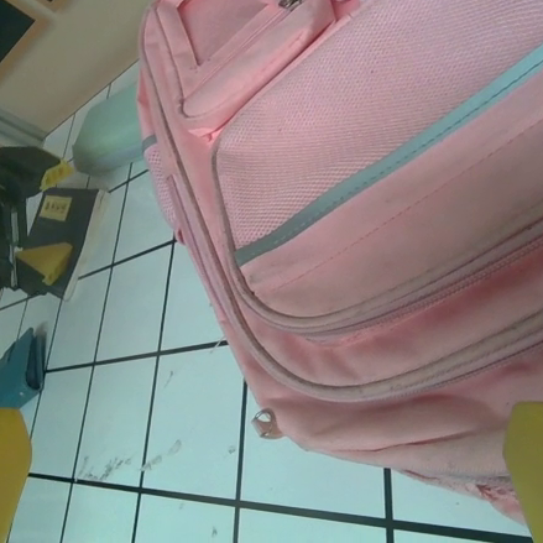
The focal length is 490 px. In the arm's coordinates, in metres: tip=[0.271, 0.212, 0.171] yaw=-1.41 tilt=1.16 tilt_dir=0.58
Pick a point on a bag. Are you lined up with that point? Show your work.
Bag: at (401, 175)
Going straight down, the gripper lands at: (470, 469)
Gap right in the picture ≈ 0.004 m
Gap up in the picture ≈ 0.106 m
Picture right, in the arm's axes = (cos(yaw), sin(yaw)) = (cos(-1.41), sin(-1.41)) = (0.160, -0.987)
Picture up, in the arm's axes = (-sin(yaw), cos(yaw)) = (0.987, 0.160)
Move = gap right * picture right + gap up * picture up = 0.004 * (0.160, -0.987) + 0.106 * (0.987, 0.160) = (0.105, 0.013) m
New position = tip + move = (0.271, 0.212) + (0.105, 0.013) = (0.376, 0.225) m
Distance to move = sqrt(0.105^2 + 0.013^2) = 0.106 m
Lined up (within 0.02 m)? 0.106 >= 0.02, so no
